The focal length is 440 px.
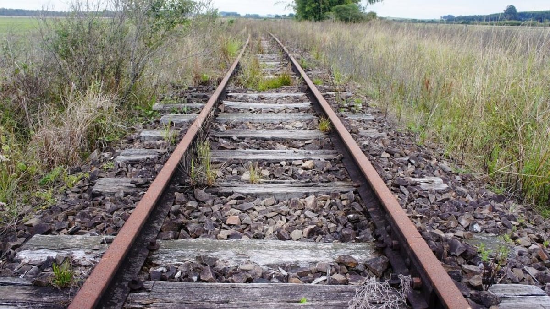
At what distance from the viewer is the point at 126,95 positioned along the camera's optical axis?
5.33m

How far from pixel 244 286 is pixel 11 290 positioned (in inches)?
41.3

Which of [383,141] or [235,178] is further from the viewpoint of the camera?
[383,141]

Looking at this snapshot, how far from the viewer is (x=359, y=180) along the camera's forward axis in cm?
324

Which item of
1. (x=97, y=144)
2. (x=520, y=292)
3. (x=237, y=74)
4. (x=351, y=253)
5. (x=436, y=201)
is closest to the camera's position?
(x=520, y=292)

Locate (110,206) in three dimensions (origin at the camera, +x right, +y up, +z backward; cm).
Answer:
(-107, -34, -284)

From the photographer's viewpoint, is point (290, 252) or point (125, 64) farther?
point (125, 64)

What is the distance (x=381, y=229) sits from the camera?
2531mm

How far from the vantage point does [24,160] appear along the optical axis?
3516 millimetres

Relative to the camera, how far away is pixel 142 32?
20.0ft

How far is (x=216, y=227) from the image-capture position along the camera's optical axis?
2.72 metres

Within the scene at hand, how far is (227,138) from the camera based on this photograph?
4.42 meters

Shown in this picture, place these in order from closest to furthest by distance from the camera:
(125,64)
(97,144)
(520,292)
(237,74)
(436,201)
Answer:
(520,292), (436,201), (97,144), (125,64), (237,74)

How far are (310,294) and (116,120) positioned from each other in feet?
11.2

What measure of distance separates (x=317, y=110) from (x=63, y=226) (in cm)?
349

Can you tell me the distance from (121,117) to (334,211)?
2.97 meters

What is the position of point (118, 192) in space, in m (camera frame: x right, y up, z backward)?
(-1.10, -0.26, -3.06)

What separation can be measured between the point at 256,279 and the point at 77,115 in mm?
2797

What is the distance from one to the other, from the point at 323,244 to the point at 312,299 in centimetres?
54

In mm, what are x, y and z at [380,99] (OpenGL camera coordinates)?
(1505, 790, -6203)

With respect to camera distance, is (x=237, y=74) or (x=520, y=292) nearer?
(x=520, y=292)

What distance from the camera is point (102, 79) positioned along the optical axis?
509 cm

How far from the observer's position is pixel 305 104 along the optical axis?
19.1 feet
